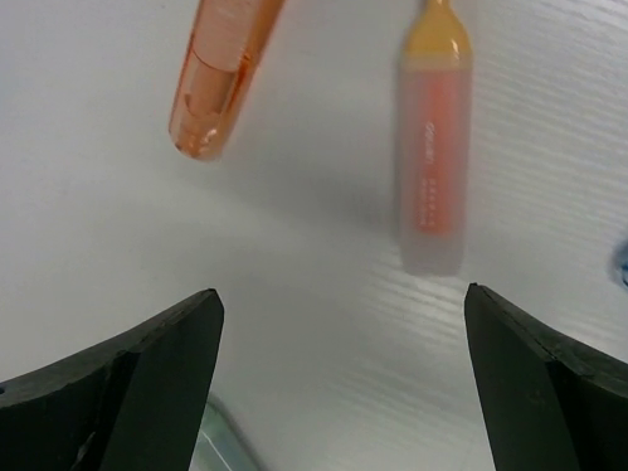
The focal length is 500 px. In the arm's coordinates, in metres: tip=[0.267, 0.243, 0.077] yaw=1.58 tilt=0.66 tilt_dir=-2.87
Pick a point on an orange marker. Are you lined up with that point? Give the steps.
Orange marker: at (437, 59)
Spot straight below the gripper: (373, 251)
Offset right in the image ≈ 0.025 m
Offset up in the image ≈ 0.071 m
Image right, in the arm's axes = (cos(yaw), sin(yaw)) = (cos(1.58), sin(1.58)) = (-0.009, 1.000)
Image up, in the arm's axes = (-sin(yaw), cos(yaw)) = (-1.000, -0.009)
Move = offset right * image right + offset up * image up = 0.025 * (-0.009, 1.000) + 0.071 * (-1.000, -0.009) = (-0.071, 0.024) m
New position = tip + move = (0.267, 0.243) + (-0.071, 0.024) = (0.196, 0.267) m
Length of the move = sqrt((-0.071)^2 + 0.024^2) = 0.075 m
Lined up (within 0.02 m)? 0.075 >= 0.02, so no
